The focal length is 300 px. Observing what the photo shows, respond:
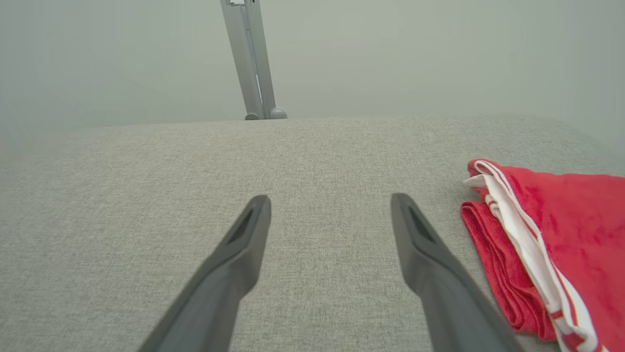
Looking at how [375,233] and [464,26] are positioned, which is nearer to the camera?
[375,233]

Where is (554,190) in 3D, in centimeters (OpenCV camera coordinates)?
(18.4, 1.1, 22.0)

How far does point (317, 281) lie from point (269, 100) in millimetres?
535

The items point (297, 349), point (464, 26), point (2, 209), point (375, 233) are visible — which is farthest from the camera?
point (464, 26)

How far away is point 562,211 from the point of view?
208 mm

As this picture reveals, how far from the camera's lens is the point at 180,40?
1.949 feet

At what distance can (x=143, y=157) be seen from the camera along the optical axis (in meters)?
0.341

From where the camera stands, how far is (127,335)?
18.2 cm

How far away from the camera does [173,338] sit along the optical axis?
0.061 m

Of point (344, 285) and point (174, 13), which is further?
point (174, 13)

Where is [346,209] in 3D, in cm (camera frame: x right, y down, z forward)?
(2.8, 2.9, 25.1)

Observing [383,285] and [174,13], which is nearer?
[383,285]

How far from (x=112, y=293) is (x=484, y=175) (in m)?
0.284

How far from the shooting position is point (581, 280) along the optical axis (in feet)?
0.570

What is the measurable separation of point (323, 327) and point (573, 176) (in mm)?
231

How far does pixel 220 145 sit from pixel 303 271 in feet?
0.651

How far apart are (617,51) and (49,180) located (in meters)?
0.908

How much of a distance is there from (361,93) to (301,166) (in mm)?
391

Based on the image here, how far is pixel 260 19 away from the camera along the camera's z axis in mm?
569

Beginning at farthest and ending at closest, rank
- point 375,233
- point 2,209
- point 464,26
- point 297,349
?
1. point 464,26
2. point 2,209
3. point 375,233
4. point 297,349

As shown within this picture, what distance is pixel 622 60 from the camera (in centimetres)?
53.0

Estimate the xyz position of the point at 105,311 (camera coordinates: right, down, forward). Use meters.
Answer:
(-0.138, 0.090, 0.197)

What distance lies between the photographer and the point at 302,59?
60.9 cm
